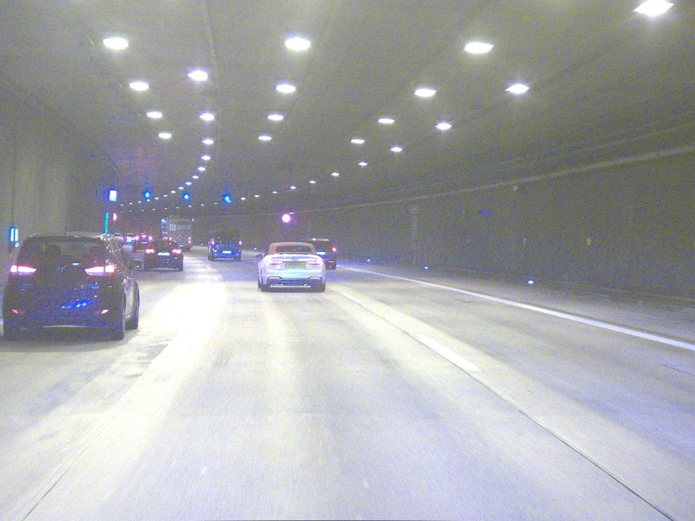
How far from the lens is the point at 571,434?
38.6ft

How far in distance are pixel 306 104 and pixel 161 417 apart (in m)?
28.1

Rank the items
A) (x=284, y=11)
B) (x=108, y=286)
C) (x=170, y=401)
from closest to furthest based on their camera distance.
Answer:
1. (x=170, y=401)
2. (x=108, y=286)
3. (x=284, y=11)

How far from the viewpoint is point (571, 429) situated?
39.4 ft

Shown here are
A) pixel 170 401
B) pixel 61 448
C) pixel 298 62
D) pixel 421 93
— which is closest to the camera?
pixel 61 448

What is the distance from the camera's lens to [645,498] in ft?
29.0

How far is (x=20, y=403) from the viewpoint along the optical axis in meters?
13.6

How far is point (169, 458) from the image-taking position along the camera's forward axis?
33.9 feet

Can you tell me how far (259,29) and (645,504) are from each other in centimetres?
1827

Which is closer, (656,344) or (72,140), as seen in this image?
(656,344)

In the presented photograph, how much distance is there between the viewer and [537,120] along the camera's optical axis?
1642 inches

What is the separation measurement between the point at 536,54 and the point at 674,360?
392 inches

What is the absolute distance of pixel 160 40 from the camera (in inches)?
1100

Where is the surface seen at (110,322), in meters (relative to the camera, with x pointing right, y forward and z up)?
(-3.25, 20.30, -0.85)

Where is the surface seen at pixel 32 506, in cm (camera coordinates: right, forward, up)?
(-178, 837, -138)

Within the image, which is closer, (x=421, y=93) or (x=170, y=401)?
(x=170, y=401)

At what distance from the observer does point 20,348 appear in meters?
20.1

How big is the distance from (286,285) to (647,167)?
33.5ft

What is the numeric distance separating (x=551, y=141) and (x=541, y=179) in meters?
1.77

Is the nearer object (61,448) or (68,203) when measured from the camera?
(61,448)

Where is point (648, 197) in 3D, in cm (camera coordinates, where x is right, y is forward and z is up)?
(788, 3907, 164)

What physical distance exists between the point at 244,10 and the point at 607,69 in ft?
28.7

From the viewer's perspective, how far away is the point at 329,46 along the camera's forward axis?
27.7 m
